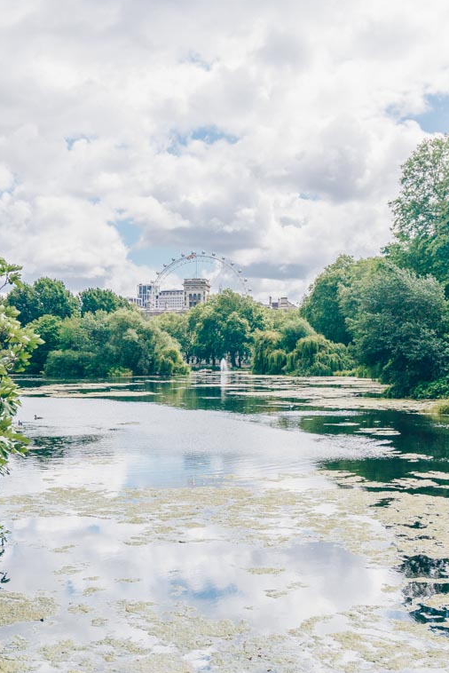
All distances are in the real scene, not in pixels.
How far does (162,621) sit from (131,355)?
215ft

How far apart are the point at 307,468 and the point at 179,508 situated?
448cm

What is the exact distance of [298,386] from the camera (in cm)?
4769

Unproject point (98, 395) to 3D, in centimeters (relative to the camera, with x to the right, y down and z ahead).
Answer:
(-714, 337, 4045)

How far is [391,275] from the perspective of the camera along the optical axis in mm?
34545

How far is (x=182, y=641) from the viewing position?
18.8 feet

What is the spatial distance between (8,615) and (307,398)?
98.4ft

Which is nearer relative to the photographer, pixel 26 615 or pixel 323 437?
pixel 26 615

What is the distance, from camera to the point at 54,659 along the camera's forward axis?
5.46 metres

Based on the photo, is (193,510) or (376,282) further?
(376,282)

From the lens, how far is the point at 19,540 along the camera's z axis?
9.12 m

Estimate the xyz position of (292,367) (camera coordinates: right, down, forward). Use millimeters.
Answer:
(6475, 2933, 67069)

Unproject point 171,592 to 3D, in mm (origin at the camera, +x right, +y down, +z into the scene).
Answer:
(-522, 2537, 6964)

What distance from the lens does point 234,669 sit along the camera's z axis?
522 centimetres

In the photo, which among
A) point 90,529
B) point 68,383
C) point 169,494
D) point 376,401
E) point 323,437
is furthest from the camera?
point 68,383

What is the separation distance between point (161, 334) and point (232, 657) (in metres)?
67.3

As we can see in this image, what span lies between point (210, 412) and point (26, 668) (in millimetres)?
23028

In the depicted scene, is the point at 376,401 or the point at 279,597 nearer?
the point at 279,597

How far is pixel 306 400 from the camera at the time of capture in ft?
111

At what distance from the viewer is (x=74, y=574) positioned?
25.1 feet

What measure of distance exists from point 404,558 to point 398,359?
26.7 m

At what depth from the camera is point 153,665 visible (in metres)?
5.31

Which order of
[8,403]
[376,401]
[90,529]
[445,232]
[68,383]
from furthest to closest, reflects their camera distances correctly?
1. [68,383]
2. [445,232]
3. [376,401]
4. [90,529]
5. [8,403]
